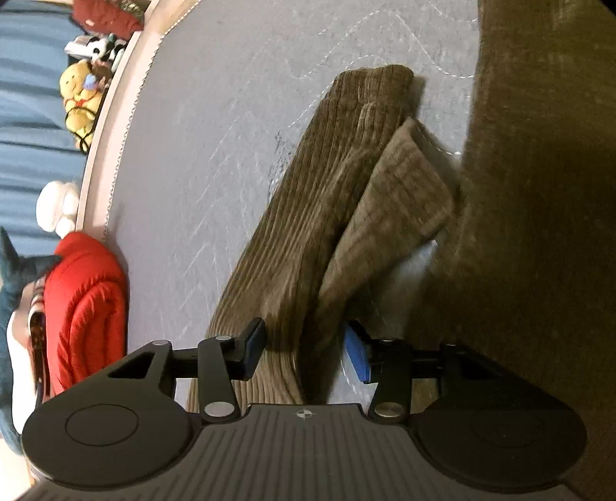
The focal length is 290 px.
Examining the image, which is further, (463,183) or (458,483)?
(463,183)

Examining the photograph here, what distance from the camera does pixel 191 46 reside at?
474mm

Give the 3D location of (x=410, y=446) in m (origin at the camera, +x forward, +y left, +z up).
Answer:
(0.045, -0.020, -0.036)

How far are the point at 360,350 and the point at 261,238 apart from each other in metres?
0.105

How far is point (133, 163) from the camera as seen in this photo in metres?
0.683

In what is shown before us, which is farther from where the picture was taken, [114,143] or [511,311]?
[114,143]

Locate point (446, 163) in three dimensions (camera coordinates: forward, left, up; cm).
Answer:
(12.1, -6.5, 4.6)

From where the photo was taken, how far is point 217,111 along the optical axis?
313mm

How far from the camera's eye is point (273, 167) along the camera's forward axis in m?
0.223

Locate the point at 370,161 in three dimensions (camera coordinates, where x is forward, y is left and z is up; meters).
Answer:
(0.130, -0.029, 0.047)

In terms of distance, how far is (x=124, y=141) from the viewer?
878 mm

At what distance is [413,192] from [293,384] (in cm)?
11.0

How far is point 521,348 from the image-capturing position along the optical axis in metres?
0.094

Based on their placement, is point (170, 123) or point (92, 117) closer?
point (170, 123)

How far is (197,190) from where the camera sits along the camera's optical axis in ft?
1.074

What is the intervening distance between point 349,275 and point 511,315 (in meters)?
0.076

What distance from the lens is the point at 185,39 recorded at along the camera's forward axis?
1.754ft

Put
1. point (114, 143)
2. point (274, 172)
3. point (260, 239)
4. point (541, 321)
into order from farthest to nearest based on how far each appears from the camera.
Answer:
point (114, 143) > point (274, 172) > point (260, 239) > point (541, 321)

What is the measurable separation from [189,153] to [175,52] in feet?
1.693

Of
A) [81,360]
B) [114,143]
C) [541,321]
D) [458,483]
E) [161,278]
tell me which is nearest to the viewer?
[458,483]

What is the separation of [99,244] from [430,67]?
100.7 centimetres

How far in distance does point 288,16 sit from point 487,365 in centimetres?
34.7

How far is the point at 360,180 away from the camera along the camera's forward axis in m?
0.132
